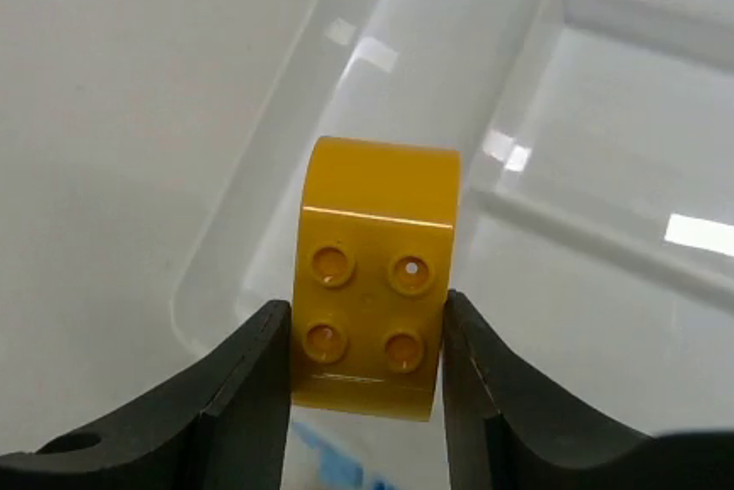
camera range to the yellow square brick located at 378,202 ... 5 inches
